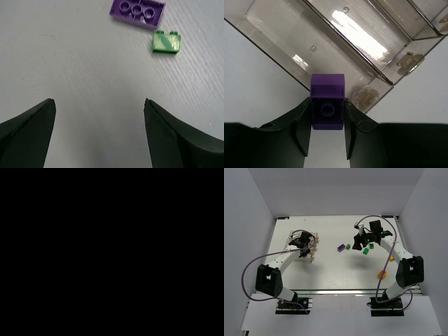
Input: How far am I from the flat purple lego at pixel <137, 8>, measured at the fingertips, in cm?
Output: 17.2
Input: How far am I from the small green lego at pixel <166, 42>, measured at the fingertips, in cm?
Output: 13.8
